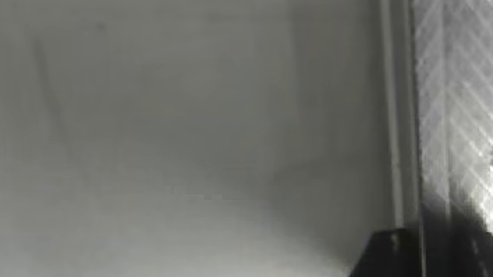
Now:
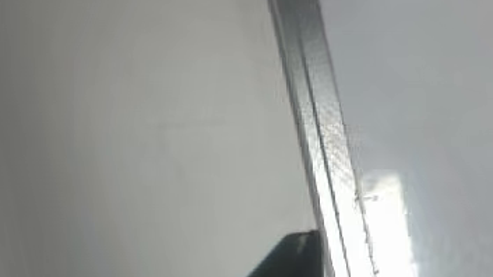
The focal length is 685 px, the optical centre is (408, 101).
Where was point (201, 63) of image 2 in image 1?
out of view
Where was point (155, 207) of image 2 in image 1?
[0, 100]
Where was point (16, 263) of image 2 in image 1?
out of view
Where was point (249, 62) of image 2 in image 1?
out of view
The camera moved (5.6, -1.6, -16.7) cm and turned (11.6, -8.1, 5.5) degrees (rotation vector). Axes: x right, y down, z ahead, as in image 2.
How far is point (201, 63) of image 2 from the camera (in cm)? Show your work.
In image 1: out of view, so can't triangulate
Depth by eye ~ 26.4 cm
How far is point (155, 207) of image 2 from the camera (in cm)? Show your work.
In image 1: (0, 100)
Lens distortion: too large to triangulate
Depth by eye ~ 26.7 cm
